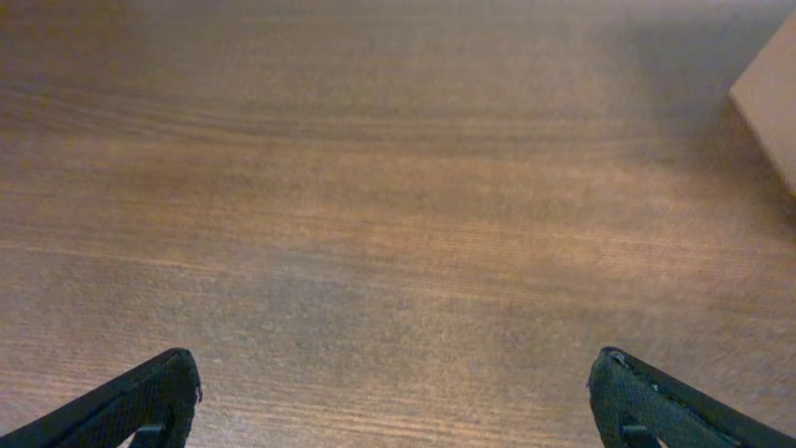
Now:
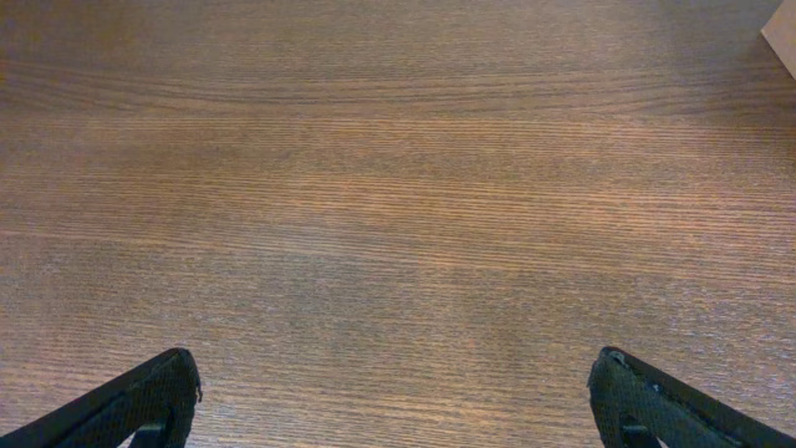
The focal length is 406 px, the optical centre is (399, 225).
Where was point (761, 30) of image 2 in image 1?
[731, 89]
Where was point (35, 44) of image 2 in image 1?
[62, 69]
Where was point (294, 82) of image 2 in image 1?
[305, 117]
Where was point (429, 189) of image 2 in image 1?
[429, 223]
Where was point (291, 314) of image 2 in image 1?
[298, 335]
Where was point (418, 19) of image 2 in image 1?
[422, 63]
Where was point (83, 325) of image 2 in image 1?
[100, 339]
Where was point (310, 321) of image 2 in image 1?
[315, 343]
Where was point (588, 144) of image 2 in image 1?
[575, 188]
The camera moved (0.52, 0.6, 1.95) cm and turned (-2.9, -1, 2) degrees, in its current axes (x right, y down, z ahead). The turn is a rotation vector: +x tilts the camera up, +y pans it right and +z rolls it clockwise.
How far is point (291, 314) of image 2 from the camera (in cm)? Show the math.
In image 1: (298, 335)
Lens distortion: small
Without the rotation = (298, 335) rotated by (2.9, 1, -2) degrees = (310, 316)
Disparity in x = 310 − 291 = 19 px
Pixels from centre = 310 − 399 = -89 px
Depth = (focal length × move right − pixels from centre × move ahead) ÷ disparity = (406 × 0.52 − (-89) × 1.95) ÷ 19 = (211.12 − (-173.55)) ÷ 19 = 384.67 ÷ 19 = 20.2 cm
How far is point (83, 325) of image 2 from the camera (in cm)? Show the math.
In image 1: (100, 339)
Lens distortion: small
Without the rotation = (100, 339) rotated by (2.9, 1, -2) degrees = (118, 326)
Disparity in x = 118 − 83 = 35 px
Pixels from centre = 118 − 399 = -281 px
Depth = (focal length × move right − pixels from centre × move ahead) ÷ disparity = (406 × 0.52 − (-281) × 1.95) ÷ 35 = (211.12 − (-547.95)) ÷ 35 = 759.07 ÷ 35 = 21.7 cm
